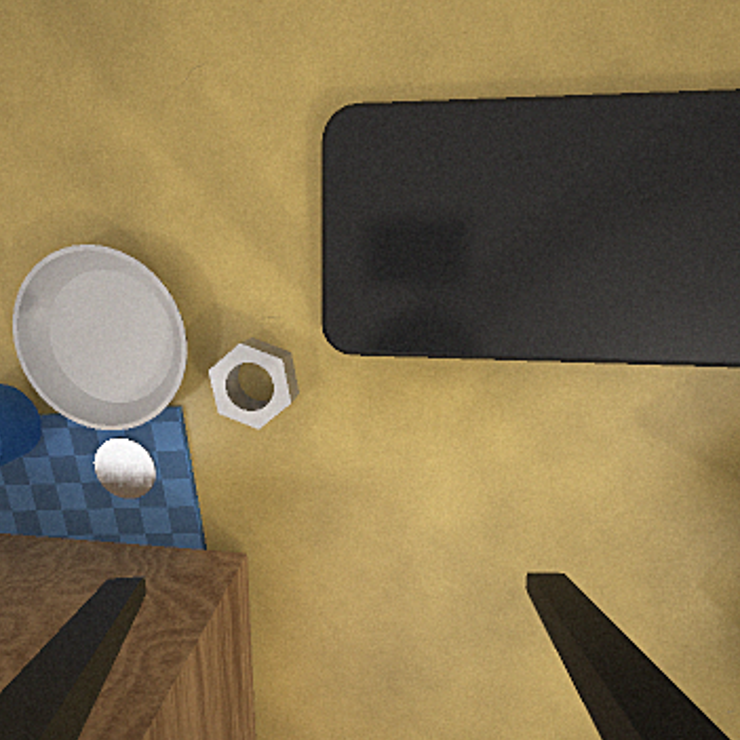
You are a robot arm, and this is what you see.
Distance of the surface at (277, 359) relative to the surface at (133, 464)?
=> 74 mm.
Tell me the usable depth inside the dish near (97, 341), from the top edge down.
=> 8 mm.
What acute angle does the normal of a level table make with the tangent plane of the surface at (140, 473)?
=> 90°.
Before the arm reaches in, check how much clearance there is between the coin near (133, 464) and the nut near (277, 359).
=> 37 mm.
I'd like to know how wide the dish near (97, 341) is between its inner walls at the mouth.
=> 60 mm.
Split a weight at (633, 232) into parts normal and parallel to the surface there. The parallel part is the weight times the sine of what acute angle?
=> 0°.
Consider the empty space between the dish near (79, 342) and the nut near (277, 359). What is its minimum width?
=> 8 mm.
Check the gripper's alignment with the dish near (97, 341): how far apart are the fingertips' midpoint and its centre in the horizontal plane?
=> 101 mm.
